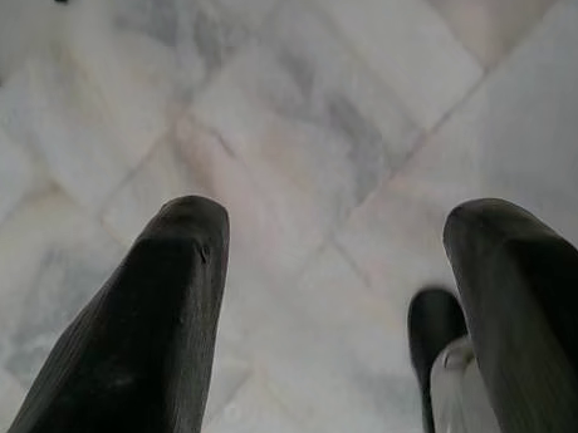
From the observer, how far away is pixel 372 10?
67.3 cm

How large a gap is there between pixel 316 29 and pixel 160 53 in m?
0.229

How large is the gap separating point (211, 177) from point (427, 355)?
0.358m

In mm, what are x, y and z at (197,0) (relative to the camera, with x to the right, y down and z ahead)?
(-132, -314, 730)

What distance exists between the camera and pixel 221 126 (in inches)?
27.76

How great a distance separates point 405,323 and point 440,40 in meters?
0.367

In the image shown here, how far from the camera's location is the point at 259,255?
0.683 metres

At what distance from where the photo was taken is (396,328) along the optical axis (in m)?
0.642

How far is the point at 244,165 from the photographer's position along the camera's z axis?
69.5 cm

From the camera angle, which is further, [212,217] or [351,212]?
[351,212]

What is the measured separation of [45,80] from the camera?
785mm

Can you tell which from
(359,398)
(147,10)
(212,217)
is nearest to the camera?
(212,217)

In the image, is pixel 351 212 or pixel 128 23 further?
pixel 128 23

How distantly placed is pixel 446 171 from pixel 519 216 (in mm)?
581

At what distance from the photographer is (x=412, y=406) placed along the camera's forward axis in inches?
24.93

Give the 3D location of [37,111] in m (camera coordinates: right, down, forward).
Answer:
(-0.382, -0.161, 0.781)

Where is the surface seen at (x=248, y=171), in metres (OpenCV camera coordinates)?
(-0.054, -0.062, 0.693)

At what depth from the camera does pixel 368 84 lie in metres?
0.667

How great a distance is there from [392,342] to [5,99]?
683mm

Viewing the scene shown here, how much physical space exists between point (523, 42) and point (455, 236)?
636mm

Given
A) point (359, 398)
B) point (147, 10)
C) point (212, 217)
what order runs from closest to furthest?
point (212, 217), point (359, 398), point (147, 10)

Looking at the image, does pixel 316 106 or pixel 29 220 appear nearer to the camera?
pixel 316 106

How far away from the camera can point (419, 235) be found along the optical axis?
25.28 inches
